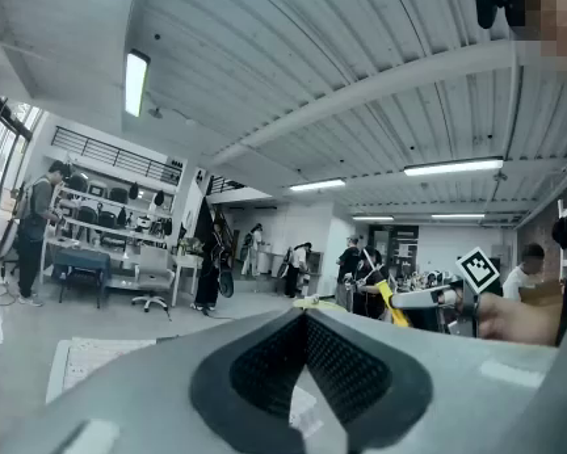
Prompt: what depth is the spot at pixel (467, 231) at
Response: Roughly 3.80 metres.

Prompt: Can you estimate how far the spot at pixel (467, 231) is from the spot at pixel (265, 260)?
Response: roughly 5.31 metres

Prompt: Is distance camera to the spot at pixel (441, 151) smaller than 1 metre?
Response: Nope

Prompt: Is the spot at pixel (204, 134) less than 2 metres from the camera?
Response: Nope

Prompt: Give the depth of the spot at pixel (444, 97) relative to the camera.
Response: Maybe 1.28 metres.

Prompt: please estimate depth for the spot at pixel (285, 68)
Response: Close to 1.51 metres.

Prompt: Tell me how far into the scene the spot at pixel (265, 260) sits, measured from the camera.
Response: 5.33 metres.

